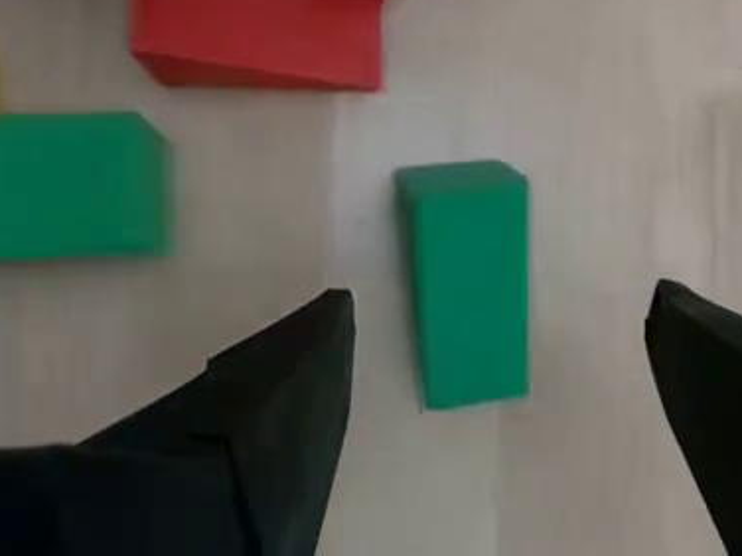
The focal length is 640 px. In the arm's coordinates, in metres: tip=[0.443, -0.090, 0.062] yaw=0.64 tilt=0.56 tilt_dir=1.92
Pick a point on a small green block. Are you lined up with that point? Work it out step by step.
Small green block: pixel (464, 284)
Going straight down, the gripper lands at: (451, 314)
Error right in the image ≈ 0.003 m
Error up in the image ≈ 0.007 m
Image right, in the arm's axes = (cos(yaw), sin(yaw)) = (cos(0.64), sin(0.64)) = (0.802, 0.597)
Image up, in the arm's axes = (-sin(yaw), cos(yaw)) = (-0.597, 0.802)
Move = error right · image right + error up · image up = 0.003 · (0.802, 0.597) + 0.007 · (-0.597, 0.802) = (-0.002, 0.007) m
New position = tip + move = (0.443, -0.090) + (-0.002, 0.007) = (0.441, -0.083) m
Length of the move = √((-0.002)² + 0.007²) = 0.007 m
Lined up (within 0.02 m)? 0.007 < 0.02, so yes
